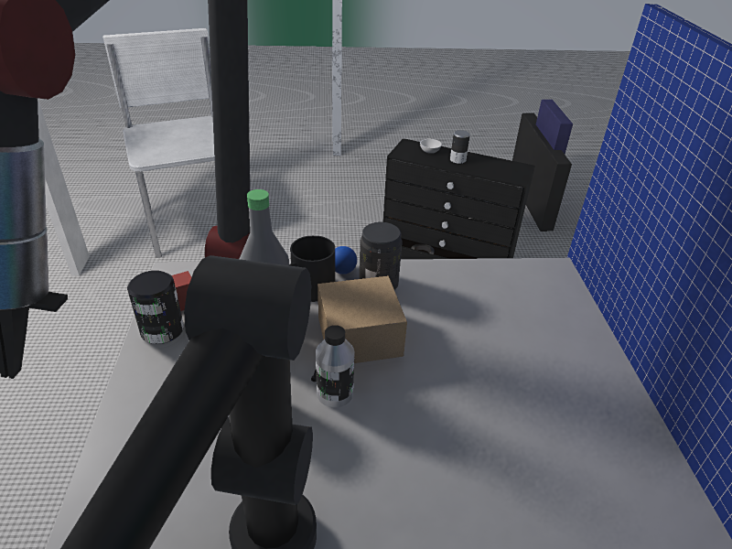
- How far off is point (171, 63) from the ball at (345, 260)? Answer in centimeters. Just the number.
= 181.7
- Tell me the distance from the camera to the box at (365, 317). Answer in centimeters. Just the number.
= 94.1
- More than 70 centimetres between the camera and the ball at (345, 260)?
= Yes
- Tell me which of the jar at (381, 252) and point (337, 212) sits nearer to the lens.
= jar at (381, 252)
